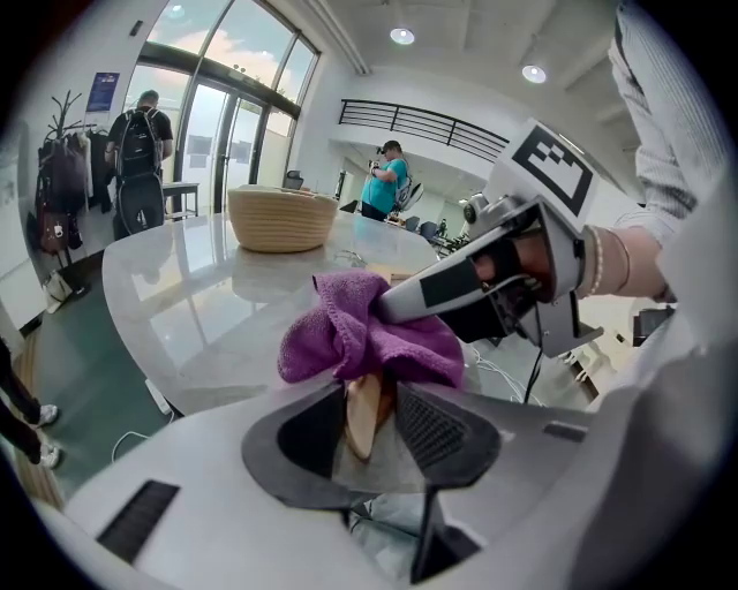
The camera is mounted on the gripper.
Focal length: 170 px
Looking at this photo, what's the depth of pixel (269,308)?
~15.7 cm
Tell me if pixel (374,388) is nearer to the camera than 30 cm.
yes
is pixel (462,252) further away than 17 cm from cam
no
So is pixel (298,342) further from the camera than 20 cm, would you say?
no
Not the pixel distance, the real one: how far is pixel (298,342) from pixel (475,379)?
~16.9 cm
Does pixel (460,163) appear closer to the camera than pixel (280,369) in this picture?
no
